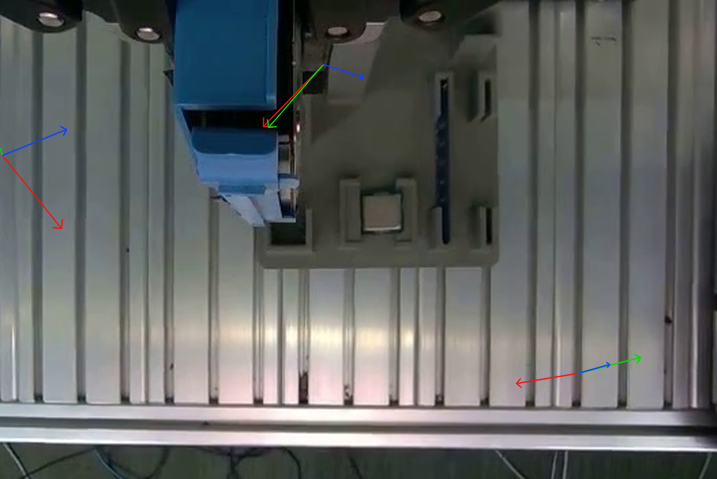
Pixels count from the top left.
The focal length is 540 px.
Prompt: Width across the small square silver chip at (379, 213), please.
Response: Around 3.3 cm, I'd say.

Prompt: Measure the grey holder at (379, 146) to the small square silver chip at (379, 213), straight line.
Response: 6.0 cm

